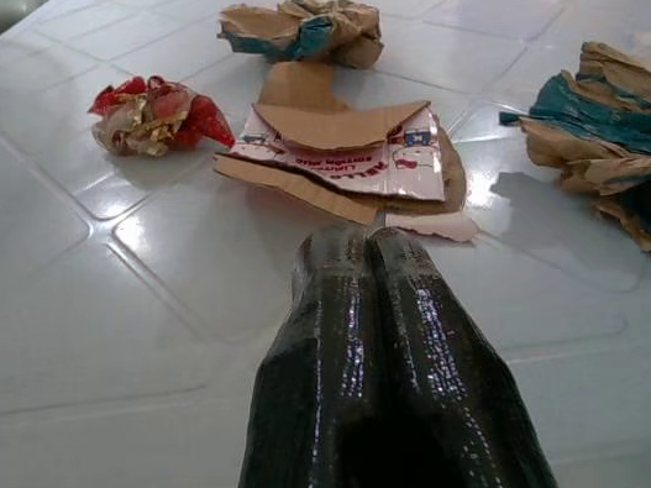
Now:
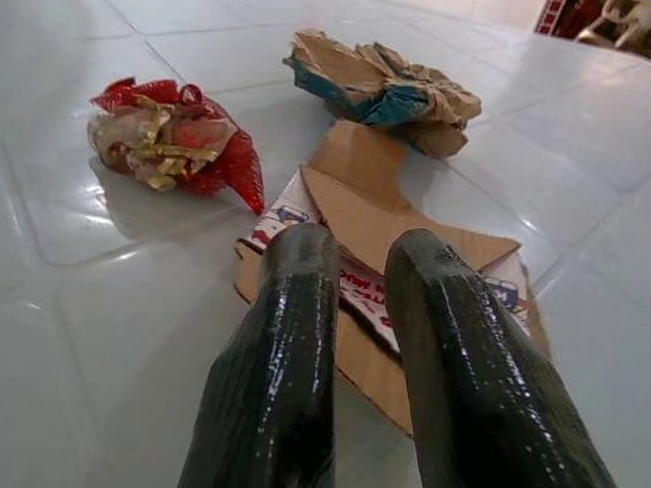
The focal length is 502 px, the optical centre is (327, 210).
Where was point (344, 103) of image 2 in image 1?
[274, 50]
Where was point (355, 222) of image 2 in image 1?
[300, 126]
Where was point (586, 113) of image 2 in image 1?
out of view
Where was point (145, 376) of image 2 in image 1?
[185, 255]
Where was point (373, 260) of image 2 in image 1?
[320, 143]
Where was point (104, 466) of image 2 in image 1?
[176, 300]
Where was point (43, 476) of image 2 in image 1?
[143, 313]
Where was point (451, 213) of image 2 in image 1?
[381, 101]
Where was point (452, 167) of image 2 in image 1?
[378, 70]
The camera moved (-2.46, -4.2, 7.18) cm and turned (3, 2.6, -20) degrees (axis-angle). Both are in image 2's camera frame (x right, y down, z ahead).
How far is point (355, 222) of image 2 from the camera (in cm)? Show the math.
Same point in image 1: (300, 126)
Lens distortion: small
Without the rotation = (300, 126) rotated by (-3, -2.6, 20) degrees = (304, 144)
Parallax in y = 144 - 222 = -78 px
Pixels from centre = 144 - 210 = -66 px
Depth = (focal length * move down - pixels from centre * move ahead) / parallax = (502 * (-4.2) - (-66) * 7.18) / (-78) = (-2108.4 - (-473.88)) / (-78) = -1634.52 / (-78) = 21.0 cm
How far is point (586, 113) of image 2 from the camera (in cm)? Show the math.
Same point in image 1: out of view, so can't triangulate
Estimated depth ≈ 45.7 cm
